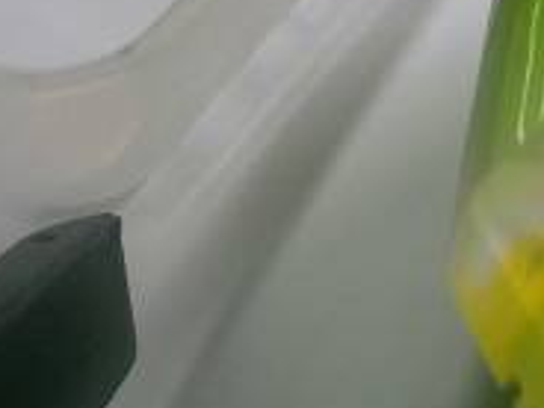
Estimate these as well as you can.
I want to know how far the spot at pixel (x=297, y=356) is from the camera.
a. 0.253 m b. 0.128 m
b
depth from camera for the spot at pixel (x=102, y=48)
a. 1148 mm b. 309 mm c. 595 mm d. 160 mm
d
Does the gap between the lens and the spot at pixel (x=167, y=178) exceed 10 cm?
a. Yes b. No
a
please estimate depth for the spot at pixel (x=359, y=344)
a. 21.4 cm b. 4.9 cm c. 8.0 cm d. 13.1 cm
d
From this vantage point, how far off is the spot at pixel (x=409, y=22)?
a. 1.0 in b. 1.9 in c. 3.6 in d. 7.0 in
d
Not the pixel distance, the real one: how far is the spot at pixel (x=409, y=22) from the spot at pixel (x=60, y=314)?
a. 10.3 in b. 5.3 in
b
